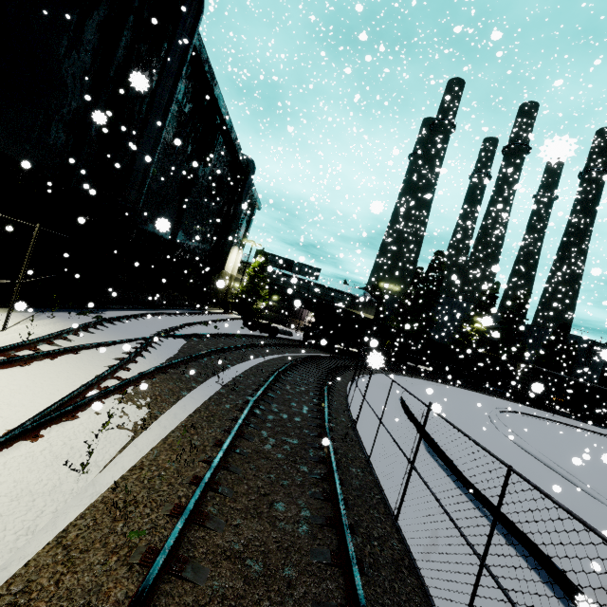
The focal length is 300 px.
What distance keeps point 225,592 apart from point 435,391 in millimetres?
24082

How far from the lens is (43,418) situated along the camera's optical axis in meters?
4.53

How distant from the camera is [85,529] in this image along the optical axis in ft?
10.9

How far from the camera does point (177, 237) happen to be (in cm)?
2225

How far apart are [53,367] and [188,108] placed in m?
18.8

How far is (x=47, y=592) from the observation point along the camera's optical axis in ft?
8.57

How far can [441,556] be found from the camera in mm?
4801

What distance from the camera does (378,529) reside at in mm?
4809

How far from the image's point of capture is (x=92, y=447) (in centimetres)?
464

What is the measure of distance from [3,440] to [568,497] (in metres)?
13.2

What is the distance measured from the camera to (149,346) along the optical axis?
34.9ft

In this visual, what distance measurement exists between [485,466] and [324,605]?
8.41m

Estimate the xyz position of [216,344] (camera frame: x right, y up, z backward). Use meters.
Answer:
(-4.42, -2.10, -15.47)

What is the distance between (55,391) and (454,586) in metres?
7.39

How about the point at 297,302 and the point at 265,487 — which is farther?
the point at 297,302

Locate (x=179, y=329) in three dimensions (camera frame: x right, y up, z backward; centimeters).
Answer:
(-647, -136, -1586)

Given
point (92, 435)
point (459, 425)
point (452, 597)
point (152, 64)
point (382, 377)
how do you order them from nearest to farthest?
1. point (452, 597)
2. point (92, 435)
3. point (459, 425)
4. point (152, 64)
5. point (382, 377)

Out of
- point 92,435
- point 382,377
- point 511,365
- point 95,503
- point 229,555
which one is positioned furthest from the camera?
point 511,365

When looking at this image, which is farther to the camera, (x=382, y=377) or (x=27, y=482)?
(x=382, y=377)

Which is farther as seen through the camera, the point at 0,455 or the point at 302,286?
the point at 302,286

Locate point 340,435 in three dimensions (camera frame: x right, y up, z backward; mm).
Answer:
(986, -3573, -8195)

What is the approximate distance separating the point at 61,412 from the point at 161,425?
1790mm

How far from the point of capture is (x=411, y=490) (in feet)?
21.9
